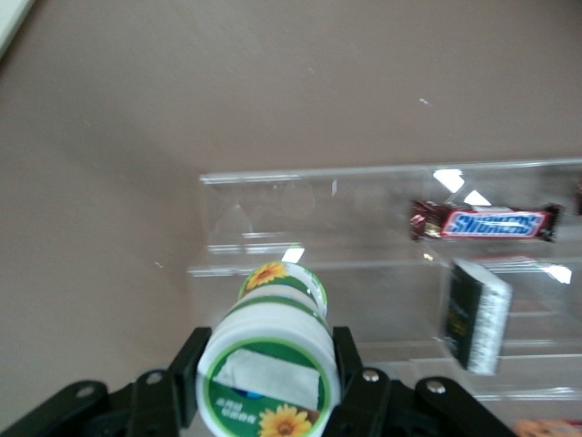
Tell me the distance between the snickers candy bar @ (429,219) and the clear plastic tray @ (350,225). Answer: 85mm
